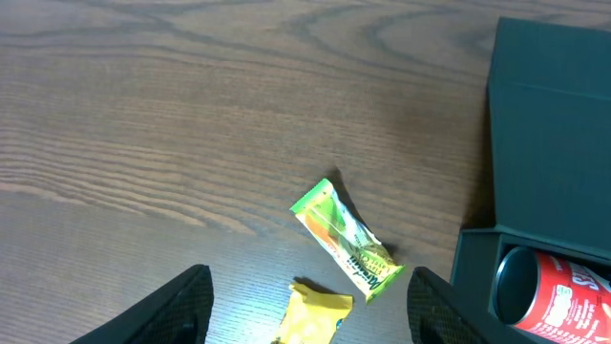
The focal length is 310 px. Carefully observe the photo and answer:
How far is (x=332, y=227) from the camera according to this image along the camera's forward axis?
304 millimetres

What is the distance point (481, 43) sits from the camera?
1.124ft

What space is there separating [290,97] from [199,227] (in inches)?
7.15

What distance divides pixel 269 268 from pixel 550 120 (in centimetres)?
31.8

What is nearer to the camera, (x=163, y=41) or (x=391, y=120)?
(x=391, y=120)

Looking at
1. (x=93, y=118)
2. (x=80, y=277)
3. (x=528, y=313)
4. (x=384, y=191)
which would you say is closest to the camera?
(x=528, y=313)

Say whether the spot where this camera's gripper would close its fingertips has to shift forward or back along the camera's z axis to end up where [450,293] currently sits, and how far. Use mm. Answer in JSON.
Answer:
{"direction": "back", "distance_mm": 22}

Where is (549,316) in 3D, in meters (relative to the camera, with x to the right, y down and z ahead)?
(0.181, 0.108, 0.231)

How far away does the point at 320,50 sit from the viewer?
0.37 metres

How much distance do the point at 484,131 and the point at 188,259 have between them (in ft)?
1.15

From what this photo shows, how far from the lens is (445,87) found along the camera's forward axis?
0.34m

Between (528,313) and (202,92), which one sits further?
(202,92)

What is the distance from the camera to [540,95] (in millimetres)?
320

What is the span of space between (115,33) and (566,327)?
0.57 metres

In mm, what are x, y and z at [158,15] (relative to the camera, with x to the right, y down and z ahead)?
(-200, -208, 409)

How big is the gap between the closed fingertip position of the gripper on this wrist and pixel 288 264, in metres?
0.24

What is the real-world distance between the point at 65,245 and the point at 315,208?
1.014 ft

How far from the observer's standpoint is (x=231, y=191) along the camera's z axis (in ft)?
1.16

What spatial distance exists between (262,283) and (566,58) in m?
0.40

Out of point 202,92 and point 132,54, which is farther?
point 132,54

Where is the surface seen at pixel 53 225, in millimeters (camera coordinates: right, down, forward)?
(-312, 64, 376)

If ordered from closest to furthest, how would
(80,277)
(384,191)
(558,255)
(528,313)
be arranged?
1. (528,313)
2. (558,255)
3. (384,191)
4. (80,277)

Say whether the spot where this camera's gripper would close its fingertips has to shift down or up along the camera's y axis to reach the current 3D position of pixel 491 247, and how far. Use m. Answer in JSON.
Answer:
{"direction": "down", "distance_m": 0.026}

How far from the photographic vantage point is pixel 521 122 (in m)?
0.30

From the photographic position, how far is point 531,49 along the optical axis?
13.14 inches

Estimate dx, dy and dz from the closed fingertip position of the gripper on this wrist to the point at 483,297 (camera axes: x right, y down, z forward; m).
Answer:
(0.140, 0.065, 0.148)

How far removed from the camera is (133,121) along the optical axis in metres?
0.39
